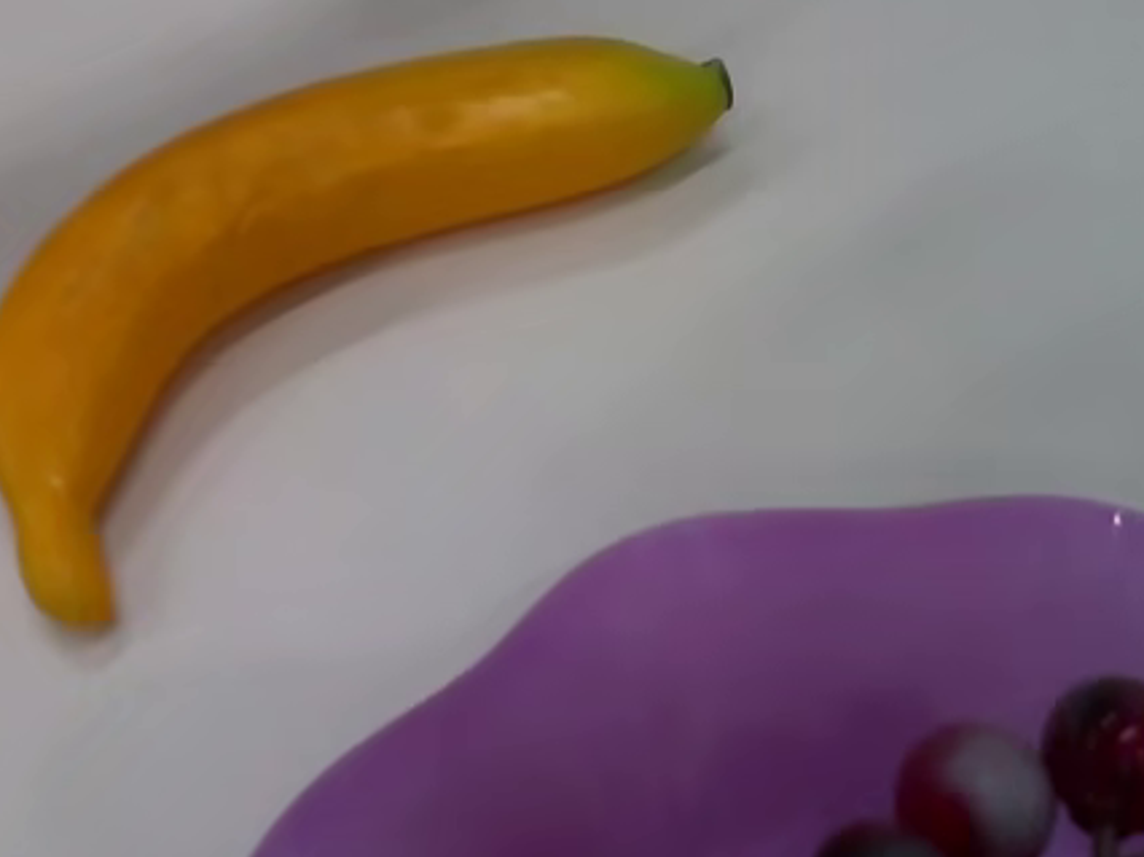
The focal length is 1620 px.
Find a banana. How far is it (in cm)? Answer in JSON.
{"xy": [323, 173], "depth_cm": 35.8}
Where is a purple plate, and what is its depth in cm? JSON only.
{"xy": [627, 783], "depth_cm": 26.8}
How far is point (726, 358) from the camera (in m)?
0.358
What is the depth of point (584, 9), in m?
0.437
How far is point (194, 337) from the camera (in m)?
0.357
